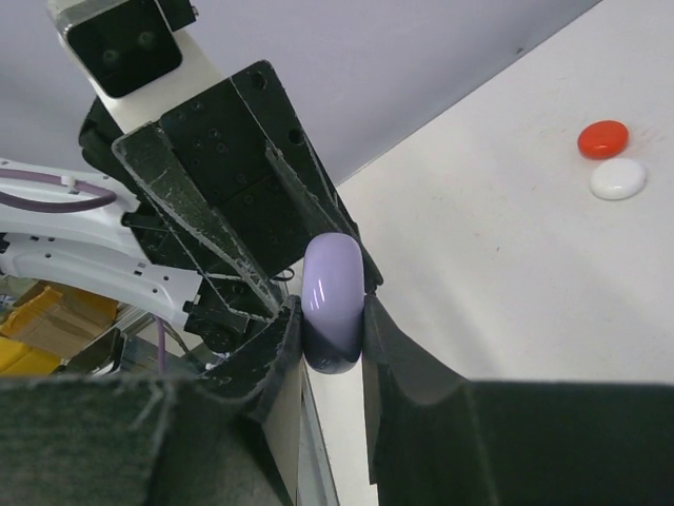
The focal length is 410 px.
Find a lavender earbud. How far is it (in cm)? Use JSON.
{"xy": [333, 278], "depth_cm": 12.5}
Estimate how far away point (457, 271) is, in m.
0.477
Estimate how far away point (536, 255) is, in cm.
43.5
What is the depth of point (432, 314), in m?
0.462
